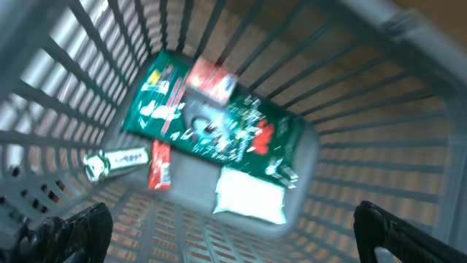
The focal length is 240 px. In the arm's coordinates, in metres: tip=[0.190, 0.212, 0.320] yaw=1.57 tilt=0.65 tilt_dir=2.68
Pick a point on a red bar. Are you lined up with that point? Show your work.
Red bar: at (161, 164)
Where the gripper would land if it went straight down: (173, 173)
Offset right in the image: about -0.019 m
Offset up in the image: about 0.015 m
Image right, in the arm's axes = (cos(yaw), sin(yaw)) = (cos(1.57), sin(1.57)) = (0.001, 1.000)
Image up, in the arm's axes = (-sin(yaw), cos(yaw)) = (-1.000, 0.001)
Move = offset right * image right + offset up * image up = -0.019 * (0.001, 1.000) + 0.015 * (-1.000, 0.001) = (-0.015, -0.019) m
Target = tip + move = (0.190, 0.212) + (-0.015, -0.019) = (0.175, 0.193) m
Distance to move = sqrt((-0.015)^2 + (-0.019)^2) = 0.024 m
Lined up (within 0.02 m)? 0.024 >= 0.02, so no
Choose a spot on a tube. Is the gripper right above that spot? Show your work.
Tube: at (117, 162)
Where the gripper would land if it went straight down: (173, 173)
Offset right in the image: about -0.077 m
Offset up in the image: about 0.018 m
Image right, in the arm's axes = (cos(yaw), sin(yaw)) = (cos(1.57), sin(1.57)) = (0.001, 1.000)
Image up, in the arm's axes = (-sin(yaw), cos(yaw)) = (-1.000, 0.001)
Move = offset right * image right + offset up * image up = -0.077 * (0.001, 1.000) + 0.018 * (-1.000, 0.001) = (-0.018, -0.077) m
Target = tip + move = (0.190, 0.212) + (-0.018, -0.077) = (0.172, 0.135) m
Distance to move = sqrt((-0.018)^2 + (-0.077)^2) = 0.079 m
Lined up (within 0.02 m)? 0.079 >= 0.02, so no
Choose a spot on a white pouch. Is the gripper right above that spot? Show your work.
White pouch: at (252, 193)
Where the gripper would land if it went straight down: (173, 173)
Offset right in the image: about 0.132 m
Offset up in the image: about -0.034 m
Image right, in the arm's axes = (cos(yaw), sin(yaw)) = (cos(1.57), sin(1.57)) = (0.001, 1.000)
Image up, in the arm's axes = (-sin(yaw), cos(yaw)) = (-1.000, 0.001)
Move = offset right * image right + offset up * image up = 0.132 * (0.001, 1.000) + (-0.034) * (-1.000, 0.001) = (0.034, 0.132) m
Target = tip + move = (0.190, 0.212) + (0.034, 0.132) = (0.224, 0.344) m
Distance to move = sqrt(0.034^2 + 0.132^2) = 0.136 m
Lined up (within 0.02 m)? 0.136 >= 0.02, so no
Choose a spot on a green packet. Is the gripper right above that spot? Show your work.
Green packet: at (220, 124)
Where the gripper would land if it went straight down: (173, 173)
Offset right in the image: about 0.072 m
Offset up in the image: about 0.082 m
Image right, in the arm's axes = (cos(yaw), sin(yaw)) = (cos(1.57), sin(1.57)) = (0.001, 1.000)
Image up, in the arm's axes = (-sin(yaw), cos(yaw)) = (-1.000, 0.001)
Move = offset right * image right + offset up * image up = 0.072 * (0.001, 1.000) + 0.082 * (-1.000, 0.001) = (-0.082, 0.072) m
Target = tip + move = (0.190, 0.212) + (-0.082, 0.072) = (0.108, 0.284) m
Distance to move = sqrt((-0.082)^2 + 0.072^2) = 0.109 m
Lined up (within 0.02 m)? 0.109 >= 0.02, so no
